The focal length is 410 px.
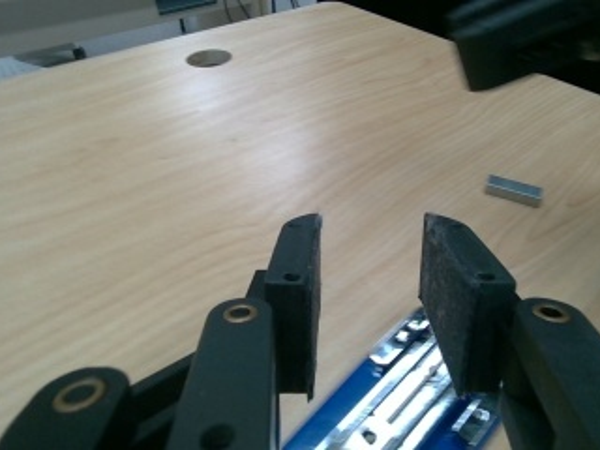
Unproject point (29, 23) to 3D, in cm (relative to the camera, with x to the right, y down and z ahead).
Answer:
(-74.6, -55.7, 117.6)

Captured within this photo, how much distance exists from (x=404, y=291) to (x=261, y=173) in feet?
0.46

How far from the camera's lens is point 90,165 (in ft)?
1.03

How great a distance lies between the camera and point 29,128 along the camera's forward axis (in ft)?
1.18

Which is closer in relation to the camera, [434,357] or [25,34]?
[434,357]

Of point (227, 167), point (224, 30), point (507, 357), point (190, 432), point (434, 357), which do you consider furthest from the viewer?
point (224, 30)

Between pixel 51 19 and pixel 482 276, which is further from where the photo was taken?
pixel 51 19

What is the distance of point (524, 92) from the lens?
1.231 ft

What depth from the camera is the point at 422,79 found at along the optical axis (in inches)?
15.83

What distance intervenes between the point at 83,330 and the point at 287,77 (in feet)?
0.99

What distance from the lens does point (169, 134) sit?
345 mm

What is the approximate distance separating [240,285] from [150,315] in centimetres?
4.8

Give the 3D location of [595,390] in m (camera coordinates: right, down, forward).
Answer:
(0.038, 0.022, 0.050)

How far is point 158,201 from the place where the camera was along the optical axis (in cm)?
28.3

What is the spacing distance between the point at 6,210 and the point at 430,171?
0.29 m

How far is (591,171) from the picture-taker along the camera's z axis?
0.930ft

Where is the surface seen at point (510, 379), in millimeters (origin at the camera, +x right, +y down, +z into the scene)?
(37, 27, 69)

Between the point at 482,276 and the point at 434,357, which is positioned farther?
the point at 434,357

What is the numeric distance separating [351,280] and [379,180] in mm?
93

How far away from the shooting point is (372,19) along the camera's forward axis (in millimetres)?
534

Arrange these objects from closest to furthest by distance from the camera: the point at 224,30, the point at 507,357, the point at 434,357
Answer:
the point at 507,357 < the point at 434,357 < the point at 224,30

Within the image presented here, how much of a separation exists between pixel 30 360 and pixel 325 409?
14.4 cm

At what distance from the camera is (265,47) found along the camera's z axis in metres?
0.47
